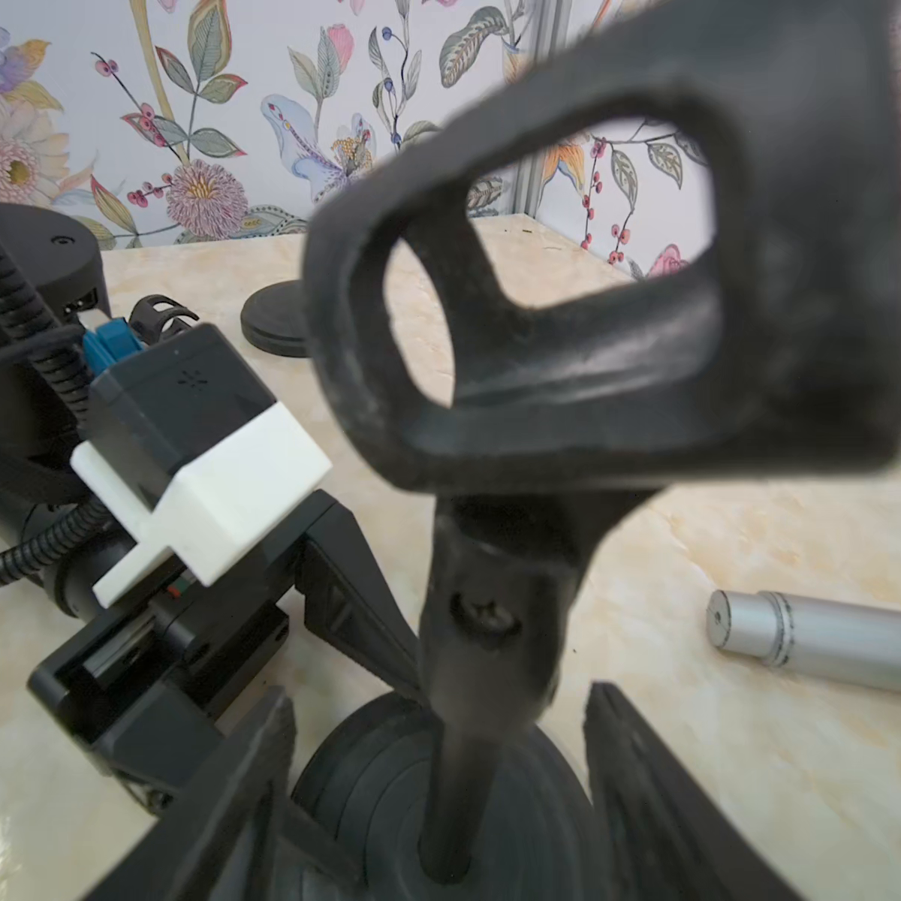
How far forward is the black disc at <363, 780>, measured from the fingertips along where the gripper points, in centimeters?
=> 4 centimeters from the fingertips.
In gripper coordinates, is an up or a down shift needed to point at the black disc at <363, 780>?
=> Move the gripper down.
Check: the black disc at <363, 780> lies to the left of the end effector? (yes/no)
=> Yes.
